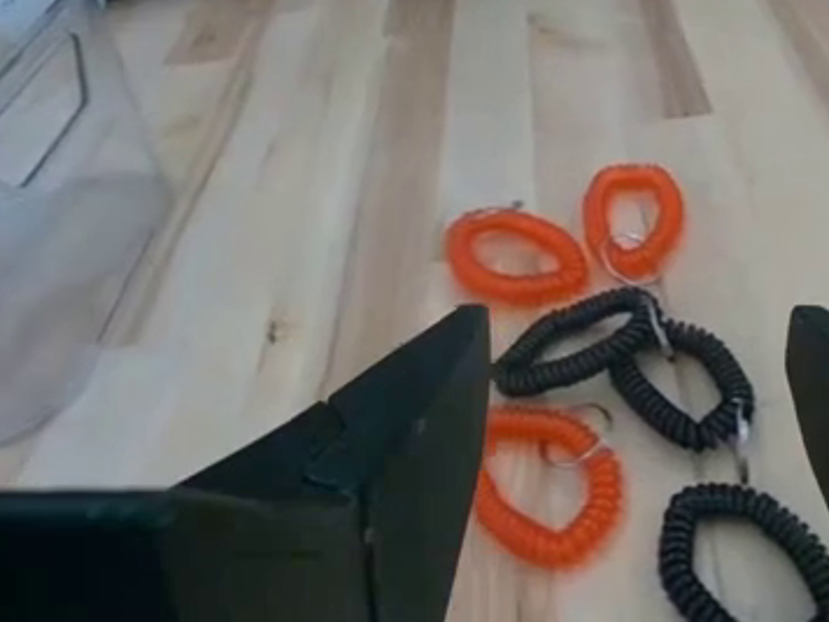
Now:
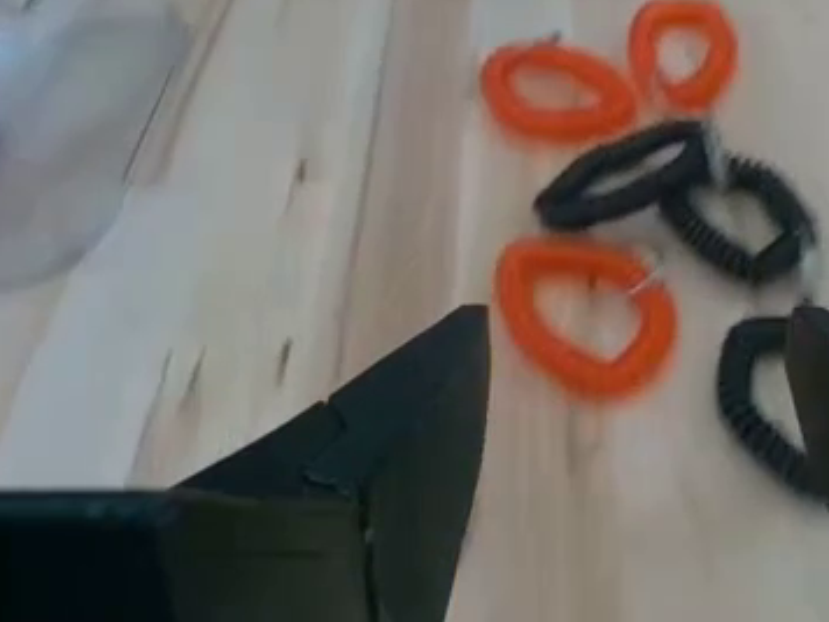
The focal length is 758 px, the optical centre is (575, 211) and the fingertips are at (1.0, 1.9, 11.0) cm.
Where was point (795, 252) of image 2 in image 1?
[734, 419]
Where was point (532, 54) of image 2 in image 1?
[494, 221]
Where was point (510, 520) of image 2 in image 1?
out of view
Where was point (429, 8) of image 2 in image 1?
[400, 171]
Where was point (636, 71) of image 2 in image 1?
[591, 237]
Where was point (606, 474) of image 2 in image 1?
out of view
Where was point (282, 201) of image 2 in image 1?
[253, 362]
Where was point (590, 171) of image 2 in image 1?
[545, 336]
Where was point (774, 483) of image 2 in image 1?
out of view
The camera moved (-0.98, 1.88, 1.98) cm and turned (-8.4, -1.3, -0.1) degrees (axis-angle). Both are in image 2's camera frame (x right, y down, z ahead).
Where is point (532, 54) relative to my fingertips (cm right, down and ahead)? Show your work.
Match in image 1: (494, 221)
Lens distortion: small
Without the rotation = (494, 221) rotated by (8.4, 1.3, 0.1) degrees = (511, 109)
Disparity in y = 109 - 54 = 55 px
Pixels from centre = 109 - 211 = -102 px
Depth = (focal length * move down - pixels from centre * move ahead) / disparity = (758 * 1.88 - (-102) * 1.98) / 55 = (1425.04 - (-201.96)) / 55 = 1627 / 55 = 29.6 cm
Right of the camera = (x - centre x) * depth / focal length = (532 - 575) * 29.6 / 758 = -1.7 cm
Down from the camera = (y - centre y) * depth / focal length = (54 - 211) * 29.6 / 758 = -6.1 cm
From the fingertips = (right, down, depth) - fingertips = (-1.7, -6.1, 29.6) - (1.0, 1.9, 11.0) = (-2.7, -8.0, 18.6) cm
Would closing now pinch that exact spot? no
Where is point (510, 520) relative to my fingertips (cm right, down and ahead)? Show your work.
Match in image 1: out of view, so can't triangulate
Estimated depth: about 19.2 cm
Right of the camera = (x - centre x) * depth / focal length = (510 - 575) * 19.2 / 758 = -1.6 cm
Down from the camera = (y - centre y) * depth / focal length = (520 - 211) * 19.2 / 758 = 7.8 cm
From the fingertips = (right, down, depth) - fingertips = (-1.6, 7.8, 19.2) - (1.0, 1.9, 11.0) = (-2.6, 5.9, 8.2) cm
Would closing now pinch that exact spot? no
